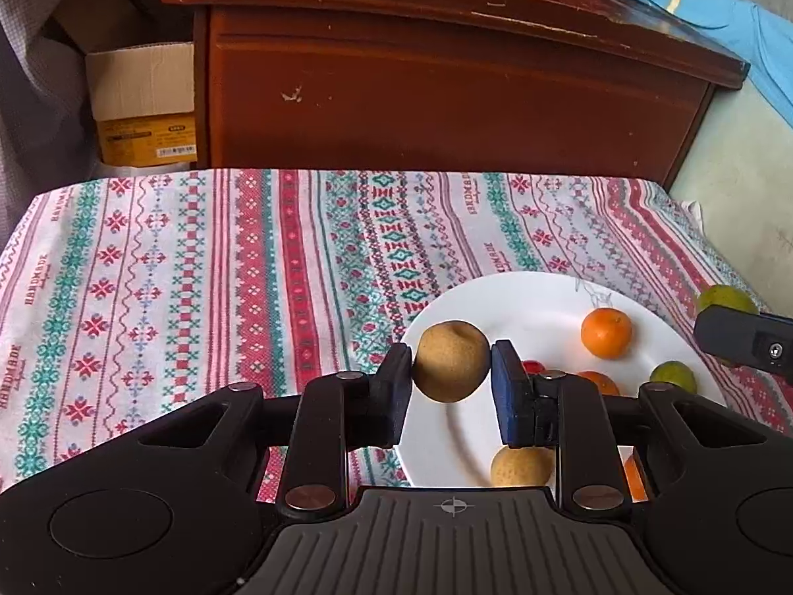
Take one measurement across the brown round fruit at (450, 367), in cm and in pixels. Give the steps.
True span ≈ 2.5 cm
Endpoints: (442, 402), (461, 321)
Span in pixels = √((461 − 442)² + (402 − 321)²) = 83 px
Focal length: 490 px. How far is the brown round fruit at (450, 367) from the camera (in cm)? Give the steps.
Distance = focal length × true span ÷ span in pixels = 490 × 2.5 ÷ 83 = 14.8 cm
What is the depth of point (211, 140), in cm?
33.6
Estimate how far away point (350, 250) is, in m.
0.316
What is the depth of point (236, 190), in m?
0.313
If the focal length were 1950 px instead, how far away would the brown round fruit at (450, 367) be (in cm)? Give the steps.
Distance = focal length × true span ÷ span in pixels = 1950 × 2.5 ÷ 83 = 58.7 cm
